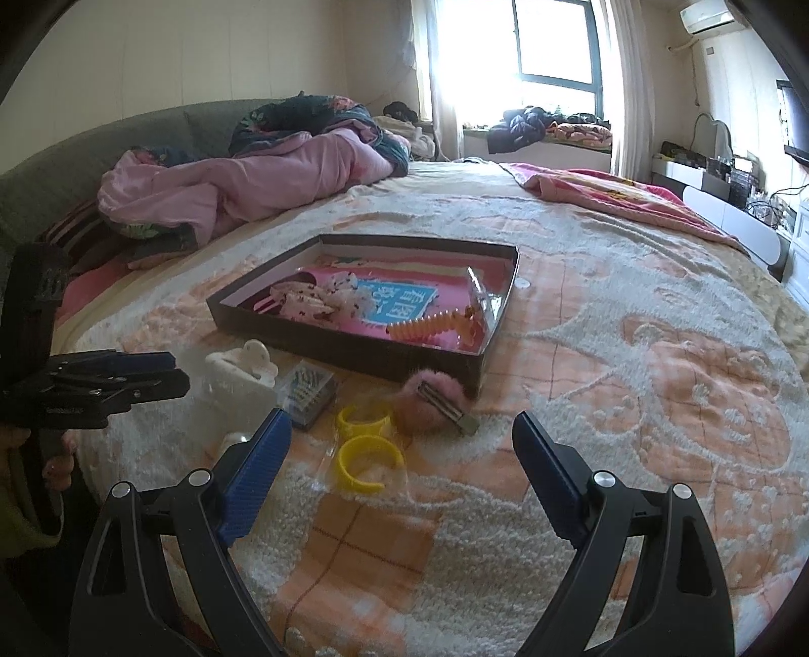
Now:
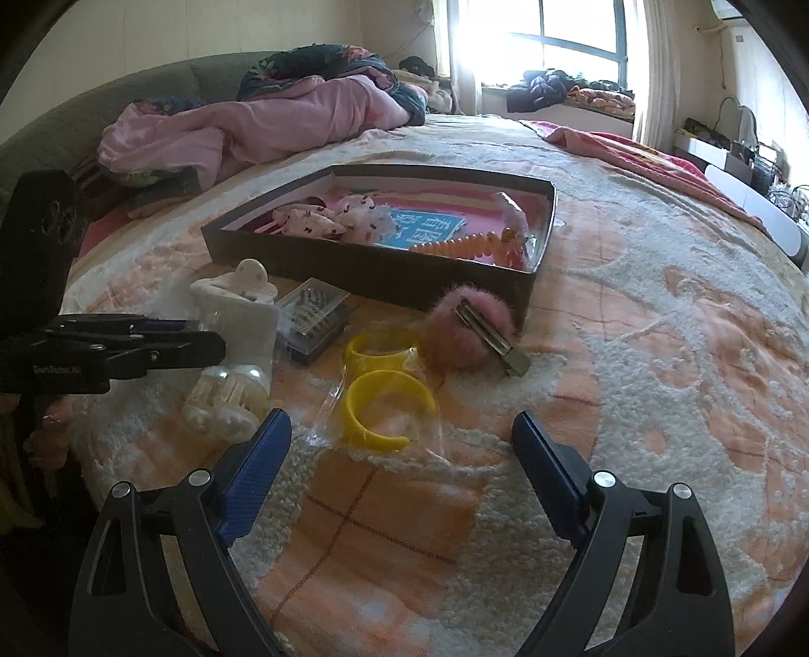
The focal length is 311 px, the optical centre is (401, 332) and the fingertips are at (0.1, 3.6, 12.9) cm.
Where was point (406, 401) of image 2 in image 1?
[382, 457]
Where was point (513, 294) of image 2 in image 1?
[466, 371]
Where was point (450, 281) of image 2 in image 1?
[415, 364]
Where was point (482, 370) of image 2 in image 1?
[441, 432]
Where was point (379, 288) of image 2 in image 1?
[361, 364]
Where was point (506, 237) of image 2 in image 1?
[469, 313]
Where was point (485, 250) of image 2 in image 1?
[450, 326]
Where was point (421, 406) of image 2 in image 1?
[393, 461]
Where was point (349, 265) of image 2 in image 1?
[336, 343]
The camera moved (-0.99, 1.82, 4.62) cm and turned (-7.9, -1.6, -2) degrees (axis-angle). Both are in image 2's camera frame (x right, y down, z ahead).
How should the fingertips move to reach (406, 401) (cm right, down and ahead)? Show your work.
Match in image 1: (382, 457)
Lens distortion: too large to triangulate
Depth ≈ 12.7 cm
Right of the camera = (x − centre x) × depth ÷ focal length = (406 − 401) × 12.7 ÷ 311 = 0.2 cm
Down from the camera = (y − centre y) × depth ÷ focal length = (401 − 332) × 12.7 ÷ 311 = 2.8 cm
From the fingertips = (right, down, depth) − fingertips = (0.2, 2.8, 12.7) − (0.1, 3.6, 12.9) = (0.1, -0.8, -0.2) cm
Between the fingers? yes
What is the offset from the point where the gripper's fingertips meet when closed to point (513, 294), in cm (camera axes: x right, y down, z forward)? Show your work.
Match in image 1: (466, 371)
Lens distortion: too large to triangulate
Depth ≈ 15.0 cm
Right of the camera ≈ 5.7 cm
Down from the camera ≈ -1.9 cm
From the fingertips = (right, down, depth) − fingertips = (5.7, -1.9, 15.0) − (0.1, 3.6, 12.9) = (5.6, -5.5, 2.1) cm
Between the fingers? no
